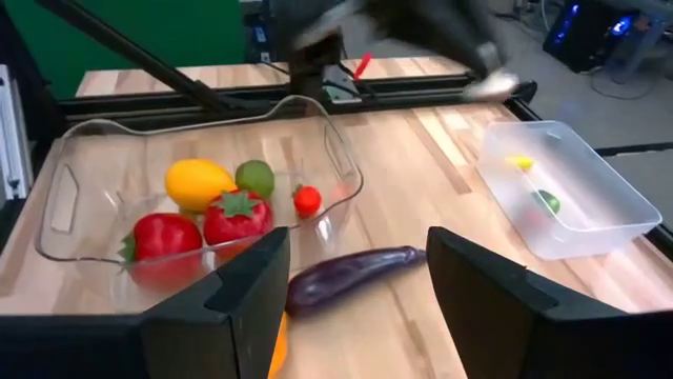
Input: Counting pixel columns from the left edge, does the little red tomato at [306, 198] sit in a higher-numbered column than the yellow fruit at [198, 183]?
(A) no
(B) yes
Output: B
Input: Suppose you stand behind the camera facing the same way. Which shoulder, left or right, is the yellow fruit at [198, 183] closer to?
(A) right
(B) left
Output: B
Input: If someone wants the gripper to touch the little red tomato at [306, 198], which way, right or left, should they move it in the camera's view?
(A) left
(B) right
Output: A
